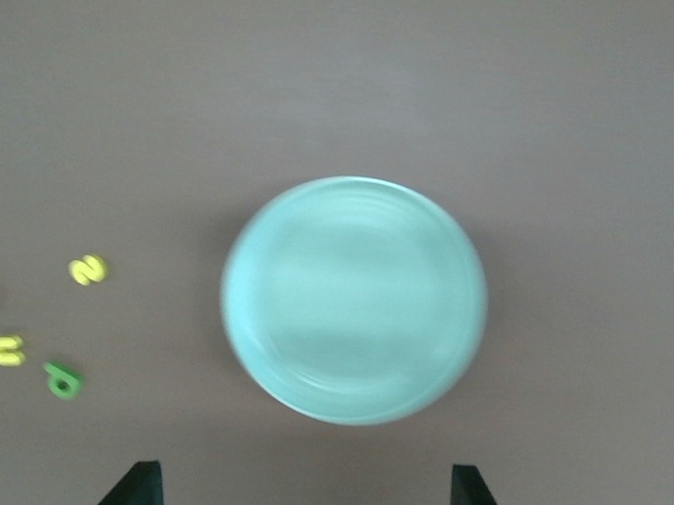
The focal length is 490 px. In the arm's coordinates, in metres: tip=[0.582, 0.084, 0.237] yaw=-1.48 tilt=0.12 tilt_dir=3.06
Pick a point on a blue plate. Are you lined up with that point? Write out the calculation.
Blue plate: at (354, 295)
Where the gripper would land: (334, 301)
Offset right in the image ≈ 0.017 m
Offset up in the image ≈ 0.006 m
Image right, in the arm's axes = (cos(yaw), sin(yaw)) = (cos(-1.48), sin(-1.48)) = (0.091, -0.996)
Image up, in the arm's axes = (-sin(yaw), cos(yaw)) = (0.996, 0.091)
Move = offset right · image right + offset up · image up = 0.017 · (0.091, -0.996) + 0.006 · (0.996, 0.091) = (0.008, -0.016) m
New position = tip + move = (0.582, 0.084) + (0.008, -0.016) = (0.590, 0.068) m
Distance to move = √(0.008² + (-0.016)²) = 0.018 m
Lined up (within 0.02 m)? 0.018 < 0.02, so yes
